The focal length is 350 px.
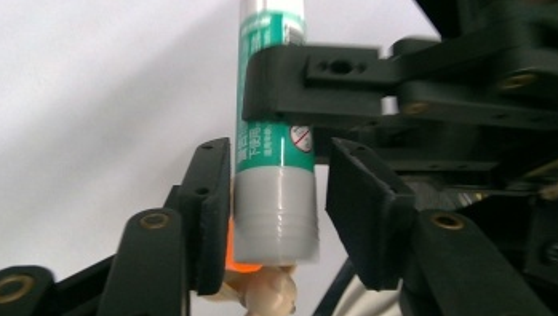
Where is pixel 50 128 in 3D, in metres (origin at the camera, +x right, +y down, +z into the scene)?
(-0.152, -0.020, 0.220)

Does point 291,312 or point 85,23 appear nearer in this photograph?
point 291,312

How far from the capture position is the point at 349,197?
0.277 ft

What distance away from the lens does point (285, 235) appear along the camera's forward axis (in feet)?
0.256

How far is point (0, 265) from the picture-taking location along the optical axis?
0.194 meters

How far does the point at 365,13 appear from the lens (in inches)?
16.14

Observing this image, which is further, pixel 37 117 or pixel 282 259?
pixel 37 117

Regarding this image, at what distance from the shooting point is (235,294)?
0.619 feet

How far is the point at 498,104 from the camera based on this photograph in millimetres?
91

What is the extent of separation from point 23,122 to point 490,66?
0.250m

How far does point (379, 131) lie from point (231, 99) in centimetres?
18.1

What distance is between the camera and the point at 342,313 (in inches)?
12.43

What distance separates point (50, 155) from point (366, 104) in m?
0.214

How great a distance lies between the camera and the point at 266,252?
0.255ft

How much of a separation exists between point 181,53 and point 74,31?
0.256ft

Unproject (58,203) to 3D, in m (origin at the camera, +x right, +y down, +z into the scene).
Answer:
(-0.144, 0.030, 0.215)

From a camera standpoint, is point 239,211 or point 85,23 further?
point 85,23

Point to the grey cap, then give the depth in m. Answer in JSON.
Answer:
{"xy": [277, 216], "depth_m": 0.079}
